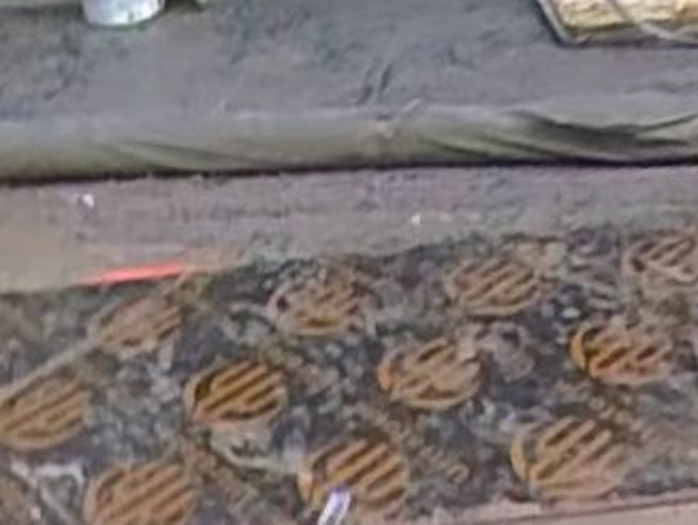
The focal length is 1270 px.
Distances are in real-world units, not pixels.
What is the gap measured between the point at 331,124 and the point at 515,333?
1.859 ft

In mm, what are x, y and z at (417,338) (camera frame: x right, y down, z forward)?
(80, 90, 1506)

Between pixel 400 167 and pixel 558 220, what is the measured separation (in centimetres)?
30.1

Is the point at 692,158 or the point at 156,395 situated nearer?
the point at 156,395

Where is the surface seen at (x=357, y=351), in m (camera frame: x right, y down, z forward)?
(0.010, 0.103, 1.475)

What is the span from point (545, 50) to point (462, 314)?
101.7 centimetres

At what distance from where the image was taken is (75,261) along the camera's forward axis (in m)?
1.901

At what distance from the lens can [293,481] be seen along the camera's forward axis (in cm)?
130.2

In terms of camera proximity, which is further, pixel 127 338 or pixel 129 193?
pixel 129 193

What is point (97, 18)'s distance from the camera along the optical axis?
2889mm

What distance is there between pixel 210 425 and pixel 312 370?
136 mm

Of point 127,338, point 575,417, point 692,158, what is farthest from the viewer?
point 692,158

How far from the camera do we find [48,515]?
4.189 ft

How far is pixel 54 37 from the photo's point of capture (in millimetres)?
2724

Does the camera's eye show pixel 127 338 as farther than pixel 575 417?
Yes

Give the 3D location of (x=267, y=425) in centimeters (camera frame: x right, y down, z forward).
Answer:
(-8.9, 17.8, 138.2)

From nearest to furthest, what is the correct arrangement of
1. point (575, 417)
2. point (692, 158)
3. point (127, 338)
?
1. point (575, 417)
2. point (127, 338)
3. point (692, 158)

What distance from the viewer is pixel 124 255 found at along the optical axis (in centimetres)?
191.5

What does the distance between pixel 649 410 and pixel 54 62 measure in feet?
5.719

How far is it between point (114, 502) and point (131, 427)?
12.0 cm

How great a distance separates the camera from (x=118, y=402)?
1.437 meters

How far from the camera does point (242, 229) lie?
6.095 ft

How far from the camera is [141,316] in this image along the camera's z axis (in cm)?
158.2
